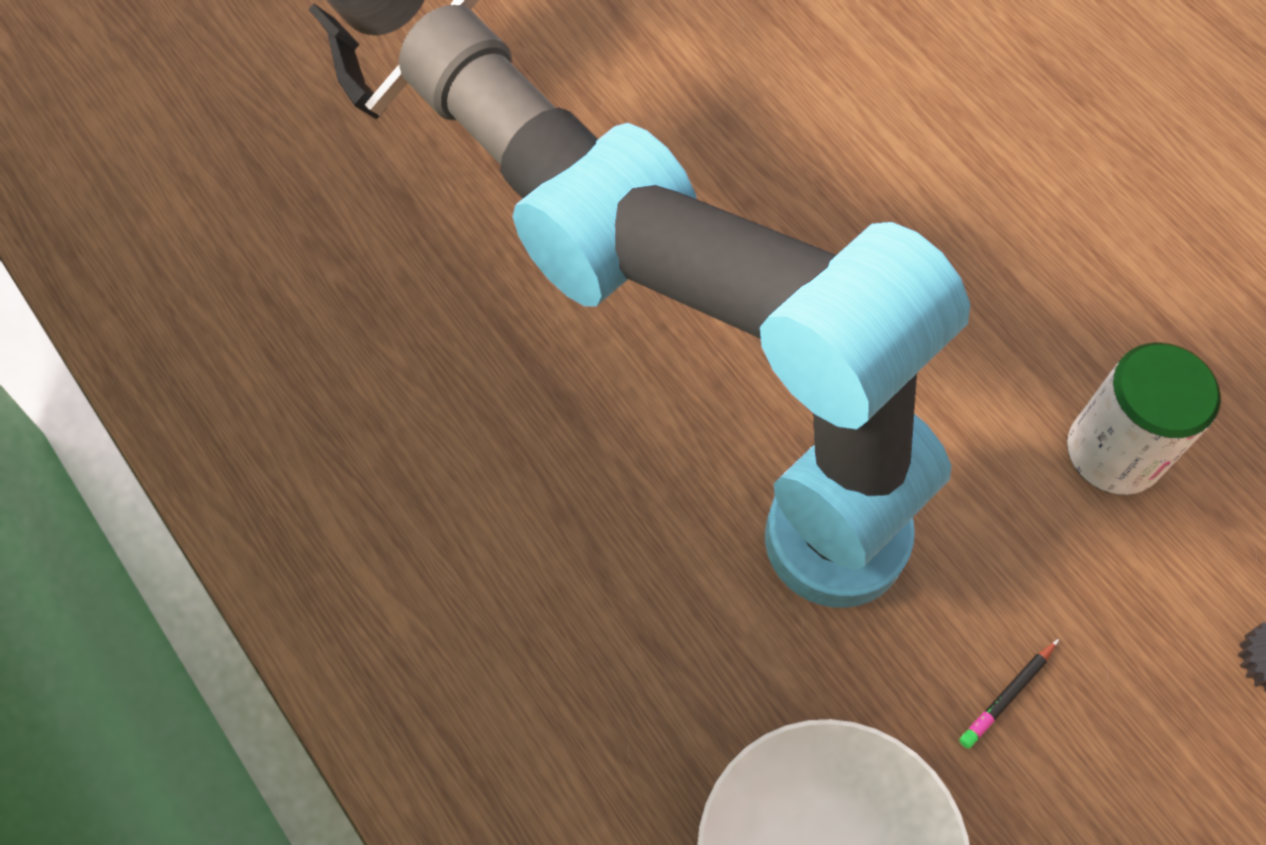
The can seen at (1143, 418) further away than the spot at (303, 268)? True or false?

False.

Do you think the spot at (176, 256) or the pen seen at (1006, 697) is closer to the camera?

pen seen at (1006, 697)

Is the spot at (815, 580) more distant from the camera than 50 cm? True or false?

True.

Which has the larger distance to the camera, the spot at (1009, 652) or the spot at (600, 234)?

spot at (1009, 652)

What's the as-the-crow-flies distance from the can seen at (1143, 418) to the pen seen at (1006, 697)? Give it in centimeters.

21.3

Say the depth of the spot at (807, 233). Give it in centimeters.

111.2

